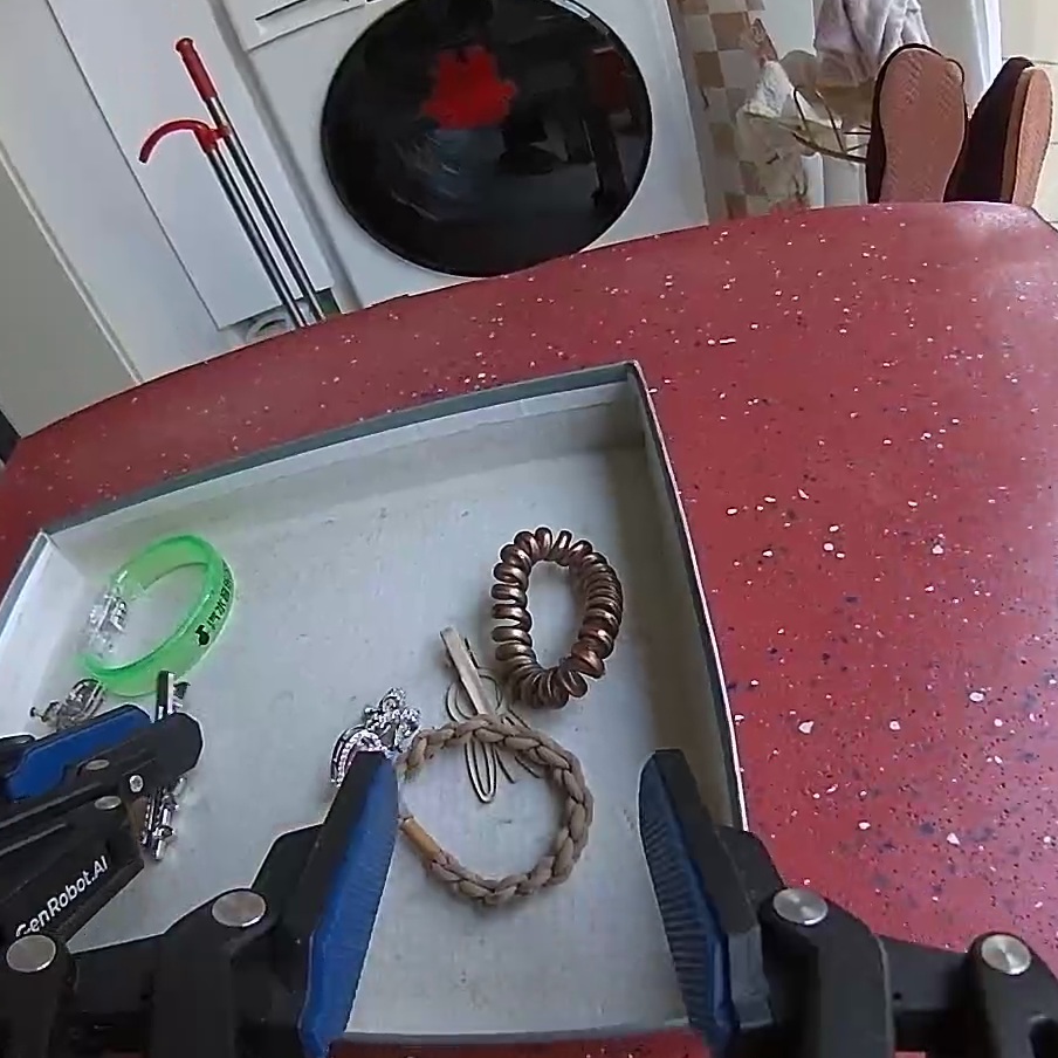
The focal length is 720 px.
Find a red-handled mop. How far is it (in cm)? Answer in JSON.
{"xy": [229, 179], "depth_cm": 77.3}
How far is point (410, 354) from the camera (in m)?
0.367
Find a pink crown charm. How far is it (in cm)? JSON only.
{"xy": [375, 728], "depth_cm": 21.3}
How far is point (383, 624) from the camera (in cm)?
24.4
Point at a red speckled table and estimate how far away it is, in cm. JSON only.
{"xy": [1002, 611], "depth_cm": 18.4}
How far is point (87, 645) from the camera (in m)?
0.263
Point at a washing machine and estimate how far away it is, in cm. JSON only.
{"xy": [486, 132], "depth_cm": 91.9}
